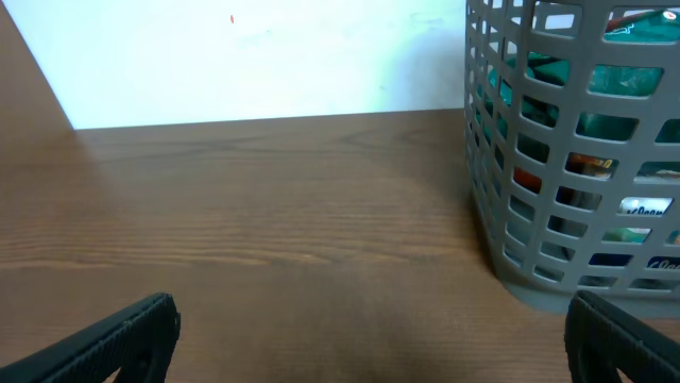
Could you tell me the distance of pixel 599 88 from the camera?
21.4cm

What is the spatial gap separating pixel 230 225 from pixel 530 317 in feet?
1.008

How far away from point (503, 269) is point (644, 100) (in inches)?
6.71

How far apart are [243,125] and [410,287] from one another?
1.457 feet

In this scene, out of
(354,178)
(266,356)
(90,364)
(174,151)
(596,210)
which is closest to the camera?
(90,364)

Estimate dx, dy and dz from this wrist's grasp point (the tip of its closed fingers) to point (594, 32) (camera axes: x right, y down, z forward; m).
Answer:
(0.107, -0.101, 0.048)

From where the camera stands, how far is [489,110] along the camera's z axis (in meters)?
0.265

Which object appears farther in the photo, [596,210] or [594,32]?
[596,210]

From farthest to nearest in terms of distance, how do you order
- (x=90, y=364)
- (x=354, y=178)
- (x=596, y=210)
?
(x=354, y=178)
(x=596, y=210)
(x=90, y=364)

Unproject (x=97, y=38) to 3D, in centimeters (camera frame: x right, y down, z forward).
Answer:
(-40.5, -25.3, 56.3)

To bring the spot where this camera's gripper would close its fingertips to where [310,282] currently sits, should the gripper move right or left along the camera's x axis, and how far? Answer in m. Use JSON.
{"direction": "left", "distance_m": 0.028}

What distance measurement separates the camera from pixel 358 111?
0.621 metres

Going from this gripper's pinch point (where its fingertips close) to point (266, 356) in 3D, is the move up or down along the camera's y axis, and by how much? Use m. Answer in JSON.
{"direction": "down", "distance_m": 0.090}

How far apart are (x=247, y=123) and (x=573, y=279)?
54.0 centimetres

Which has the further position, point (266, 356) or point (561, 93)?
point (266, 356)

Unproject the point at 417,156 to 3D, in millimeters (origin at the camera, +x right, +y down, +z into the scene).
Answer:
(104, -49, 482)

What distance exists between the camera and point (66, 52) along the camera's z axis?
0.578 m

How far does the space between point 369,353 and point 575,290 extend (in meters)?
0.155

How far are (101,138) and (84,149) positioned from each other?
4.0cm

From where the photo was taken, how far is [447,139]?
0.516 metres

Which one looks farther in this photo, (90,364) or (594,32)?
(594,32)

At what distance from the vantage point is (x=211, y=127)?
61.9 centimetres

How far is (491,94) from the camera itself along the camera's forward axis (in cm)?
24.4

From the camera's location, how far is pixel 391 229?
364mm

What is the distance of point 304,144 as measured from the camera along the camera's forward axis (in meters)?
0.538

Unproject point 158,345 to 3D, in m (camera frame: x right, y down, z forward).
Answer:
(-0.049, 0.041, 0.091)

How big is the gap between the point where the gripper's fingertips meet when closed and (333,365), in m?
0.180
